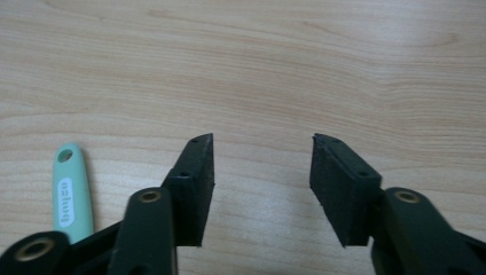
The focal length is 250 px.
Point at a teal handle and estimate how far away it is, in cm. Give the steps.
Position in the image: (71, 199)
Opposite edges: (53, 194), (88, 191)
Span in pixels = sqrt((88 - 53)^2 + (194 - 191)^2) = 35 px
Actual span: about 1.6 cm
Depth = focal length * actual span / span in pixels = 250 * 1.6 / 35 = 11.4 cm
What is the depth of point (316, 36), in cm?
17.0
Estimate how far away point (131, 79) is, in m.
0.162
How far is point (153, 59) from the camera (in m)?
0.169
